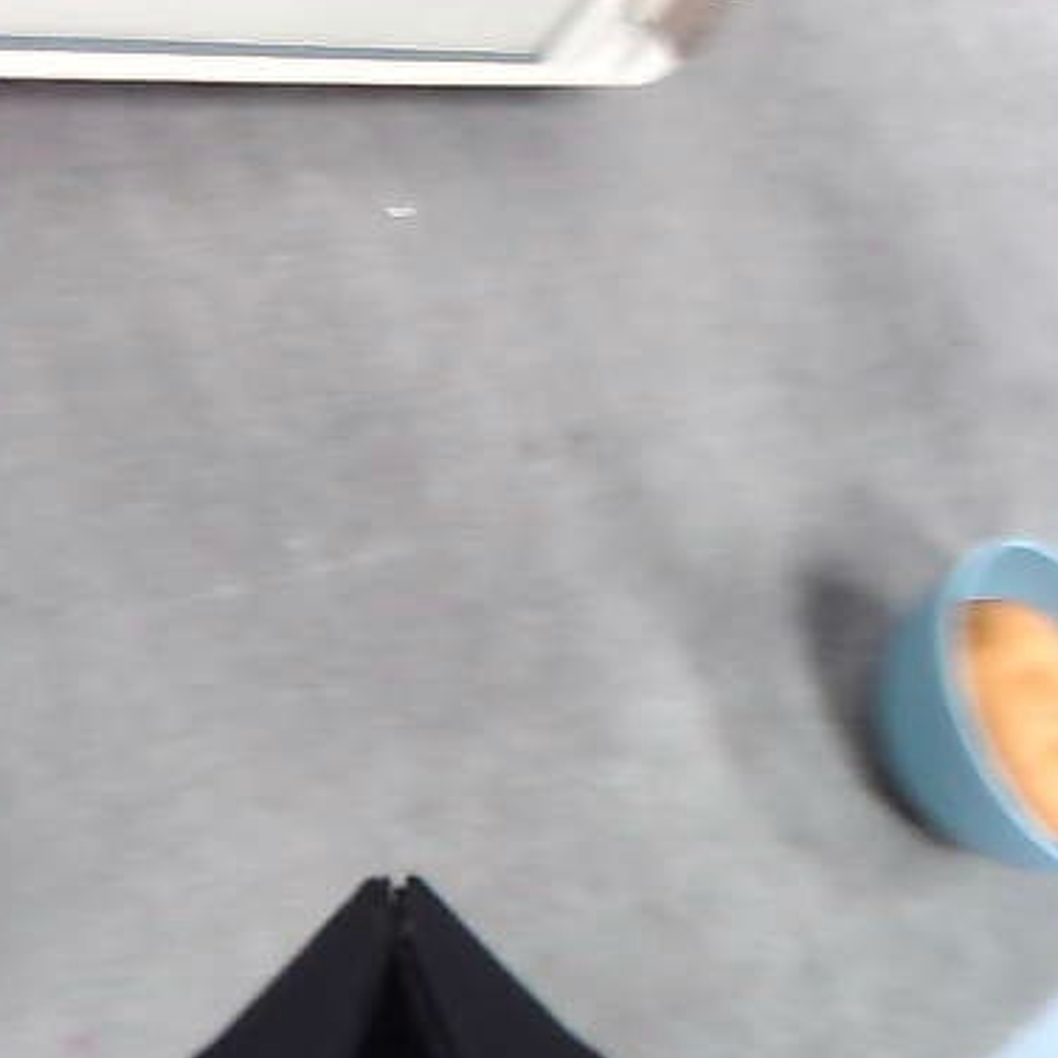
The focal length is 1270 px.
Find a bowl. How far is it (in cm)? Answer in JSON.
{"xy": [938, 758], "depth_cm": 42.6}
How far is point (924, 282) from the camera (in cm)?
58.5
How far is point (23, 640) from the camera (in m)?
0.32
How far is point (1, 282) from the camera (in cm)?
35.4
